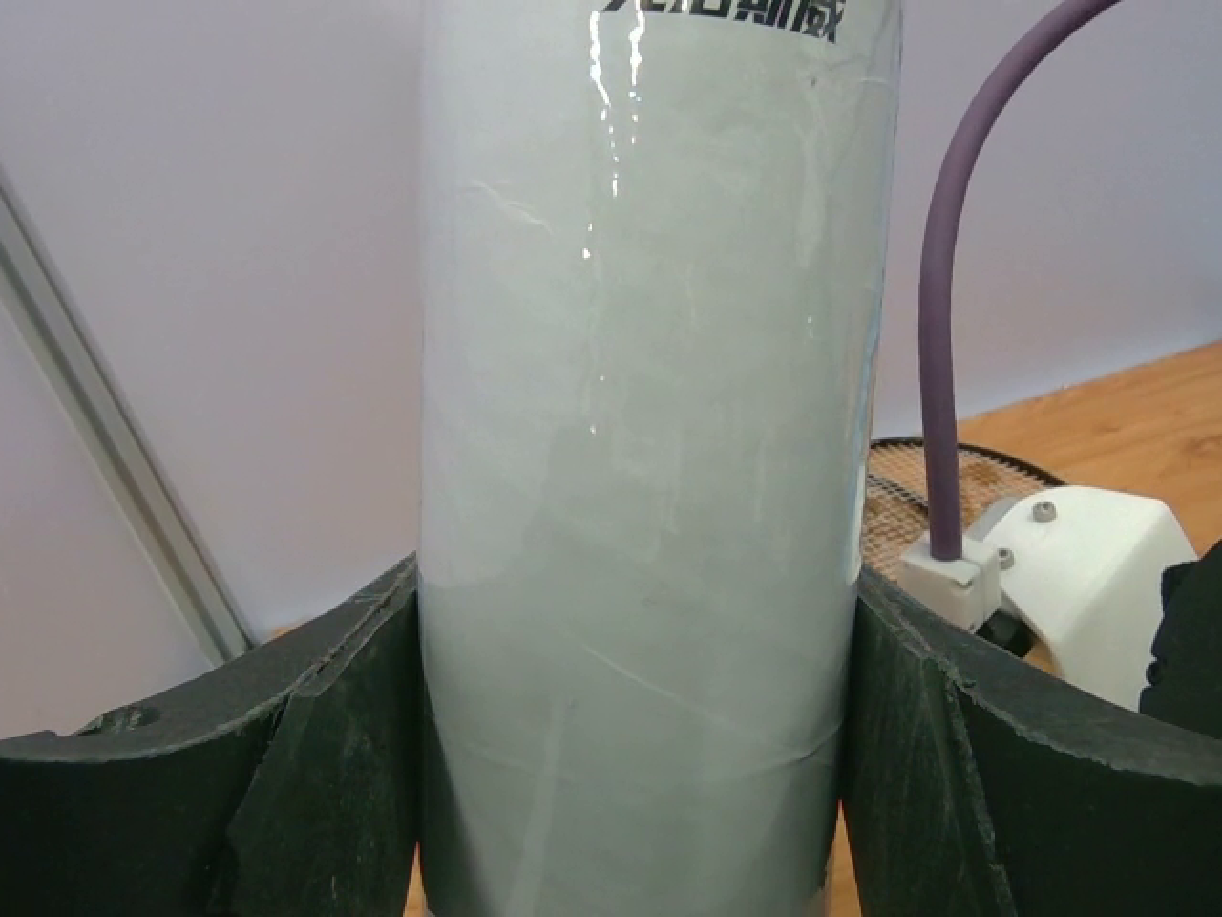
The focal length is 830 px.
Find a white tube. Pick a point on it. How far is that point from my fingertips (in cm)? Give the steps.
Where the fingertips would meet: at (637, 564), depth ~ 14.9 cm
White tube: at (661, 144), depth ~ 8.3 cm
Ahead = object depth - fingertip depth = 8.3 - 14.9 = -6.6 cm
Right of the fingertips ~ 0.3 cm
Down from the fingertips ~ -5.0 cm
Total distance = sqrt(ahead**2 + right**2 + down**2) = sqrt((-6.6)**2 + 0.3**2 + (-5.0)**2) = 8.3 cm
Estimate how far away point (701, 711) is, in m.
0.094
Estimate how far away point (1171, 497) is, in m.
0.557
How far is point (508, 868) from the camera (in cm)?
9.9
